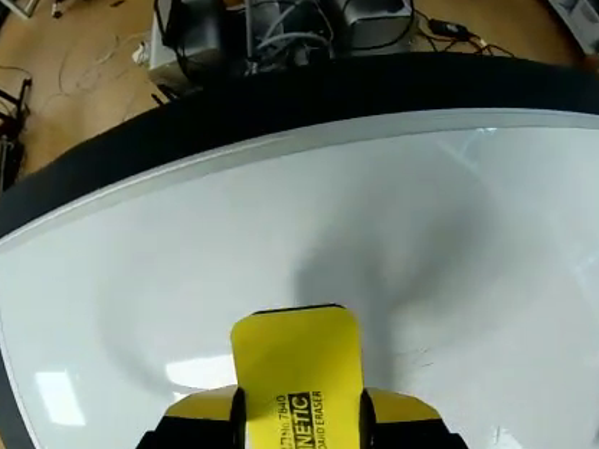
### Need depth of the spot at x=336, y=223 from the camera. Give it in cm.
18.0 cm.

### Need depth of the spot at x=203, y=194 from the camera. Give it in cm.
18.7 cm.

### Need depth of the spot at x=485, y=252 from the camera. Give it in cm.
17.2 cm.

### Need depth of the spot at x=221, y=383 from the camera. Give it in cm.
17.0 cm.

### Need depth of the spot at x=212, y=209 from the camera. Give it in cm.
18.6 cm.

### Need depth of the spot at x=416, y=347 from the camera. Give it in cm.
16.7 cm.

